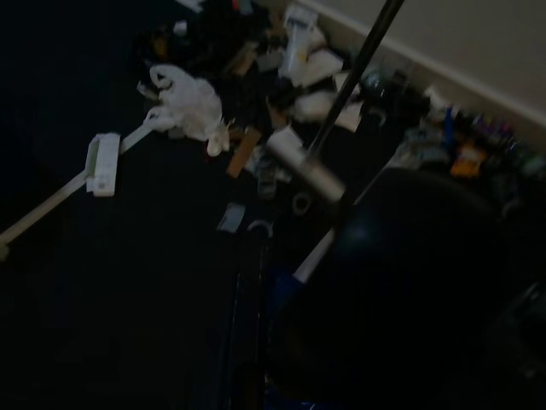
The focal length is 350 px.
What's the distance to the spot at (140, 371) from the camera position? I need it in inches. 25.8 in
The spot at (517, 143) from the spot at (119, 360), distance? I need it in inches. 40.0 in
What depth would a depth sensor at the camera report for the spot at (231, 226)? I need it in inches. 30.5 in
